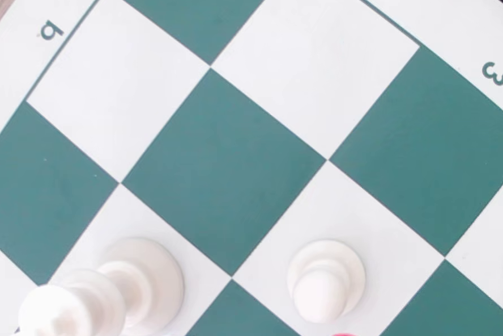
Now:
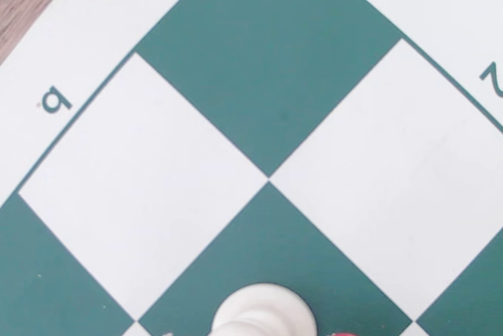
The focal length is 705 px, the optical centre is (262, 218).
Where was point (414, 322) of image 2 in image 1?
[327, 160]
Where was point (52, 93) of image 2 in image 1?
[48, 26]
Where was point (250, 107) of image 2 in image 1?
[193, 17]
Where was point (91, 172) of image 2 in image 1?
[81, 78]
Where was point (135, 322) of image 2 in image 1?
[119, 183]
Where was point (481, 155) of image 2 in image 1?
[366, 34]
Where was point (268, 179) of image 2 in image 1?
[210, 66]
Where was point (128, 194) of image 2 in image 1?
[109, 90]
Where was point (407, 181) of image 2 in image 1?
[312, 58]
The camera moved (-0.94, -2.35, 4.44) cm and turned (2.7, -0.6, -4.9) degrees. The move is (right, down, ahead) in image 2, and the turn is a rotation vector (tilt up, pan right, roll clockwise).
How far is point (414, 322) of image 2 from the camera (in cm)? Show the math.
In image 1: (327, 160)
Lens distortion: small
With the camera's turn undone = (327, 160) rotated by (-2.7, 0.6, 4.9) degrees = (338, 199)
Disparity in y = 199 - 322 = -123 px
Pixels from centre = 199 - 218 = -19 px
Depth = (focal length * move down - pixels from centre * move ahead) / disparity = (705 * (-2.35) - (-19) * 4.44) / (-123) = (-1656.75 - (-84.36)) / (-123) = -1572.39 / (-123) = 12.8 cm
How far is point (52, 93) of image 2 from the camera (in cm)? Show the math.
In image 1: (48, 26)
Lens distortion: too large to triangulate
Depth by eye: about 13.6 cm
